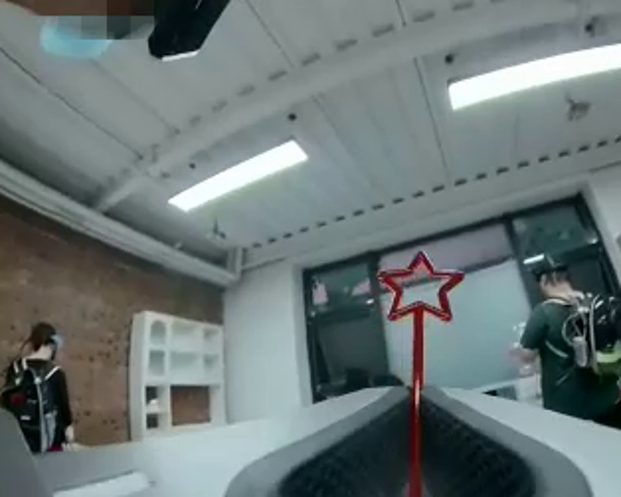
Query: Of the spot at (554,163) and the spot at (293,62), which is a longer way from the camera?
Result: The spot at (554,163).
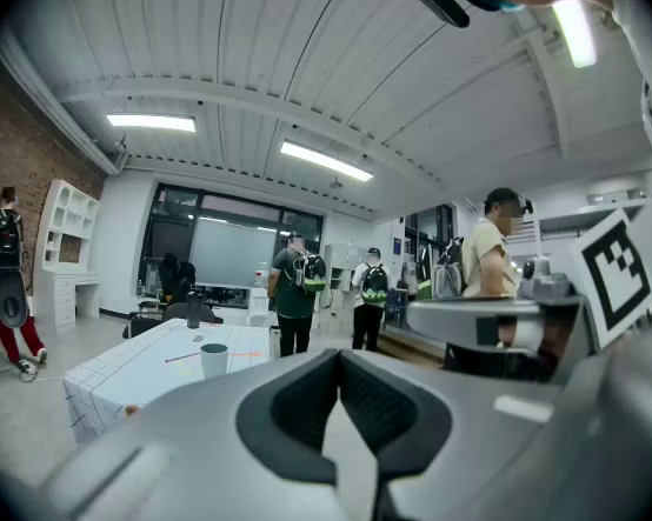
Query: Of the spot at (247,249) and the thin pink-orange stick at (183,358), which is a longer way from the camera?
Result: The spot at (247,249).
